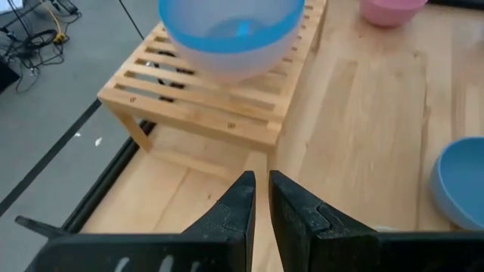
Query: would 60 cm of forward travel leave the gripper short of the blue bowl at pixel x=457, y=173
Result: nope
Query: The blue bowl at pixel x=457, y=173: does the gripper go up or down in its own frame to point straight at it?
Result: down
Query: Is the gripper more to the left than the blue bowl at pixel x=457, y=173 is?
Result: yep
